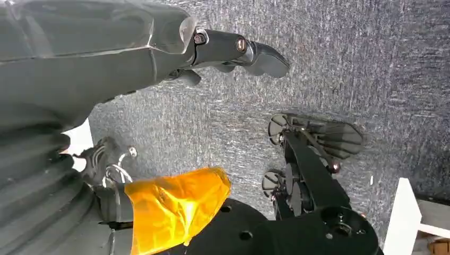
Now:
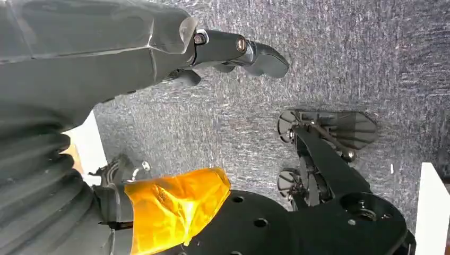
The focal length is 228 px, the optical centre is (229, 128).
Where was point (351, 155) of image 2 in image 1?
[335, 167]
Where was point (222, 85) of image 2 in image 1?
[217, 80]
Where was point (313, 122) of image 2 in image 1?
[303, 129]
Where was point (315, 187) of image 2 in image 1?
[298, 195]
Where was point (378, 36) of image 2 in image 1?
[374, 52]
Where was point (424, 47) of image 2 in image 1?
[416, 68]
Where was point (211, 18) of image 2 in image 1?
[213, 12]
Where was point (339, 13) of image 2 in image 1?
[340, 24]
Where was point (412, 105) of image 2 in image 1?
[397, 122]
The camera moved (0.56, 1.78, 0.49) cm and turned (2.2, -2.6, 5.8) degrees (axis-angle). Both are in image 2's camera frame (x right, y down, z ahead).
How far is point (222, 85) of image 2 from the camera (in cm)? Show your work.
Same point in image 1: (217, 80)
Lens distortion: small
Corrected for the turn = (217, 80) rotated by (-2.2, 2.6, -5.8) degrees = (223, 90)
Shift in y = 90 - 85 = 5 px, too small to triangulate
Depth by eye: about 74.8 cm
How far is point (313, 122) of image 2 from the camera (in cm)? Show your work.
Same point in image 1: (303, 129)
Lens distortion: small
Corrected for the turn = (303, 129) rotated by (-2.2, 2.6, -5.8) degrees = (315, 130)
Shift in y = 130 - 122 = 8 px, too small to triangulate
Depth by eye: about 57.8 cm
